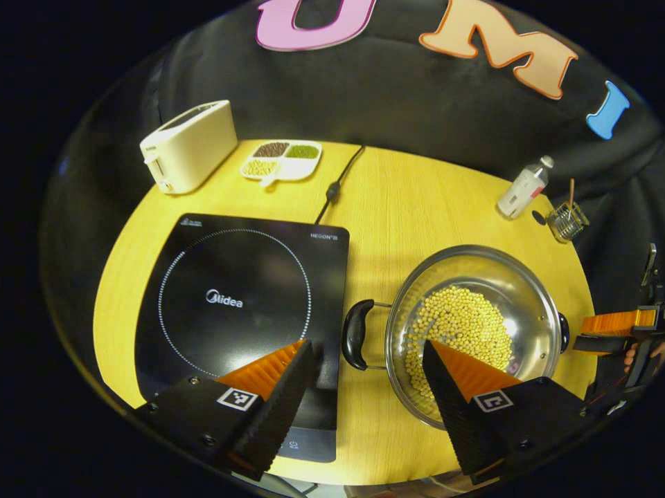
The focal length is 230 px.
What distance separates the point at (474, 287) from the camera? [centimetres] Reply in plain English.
25.5 cm.
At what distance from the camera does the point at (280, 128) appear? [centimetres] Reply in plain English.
Depth: 44.2 cm.
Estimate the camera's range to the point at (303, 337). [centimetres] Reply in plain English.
The depth is 19.9 cm.
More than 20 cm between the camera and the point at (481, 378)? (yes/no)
No
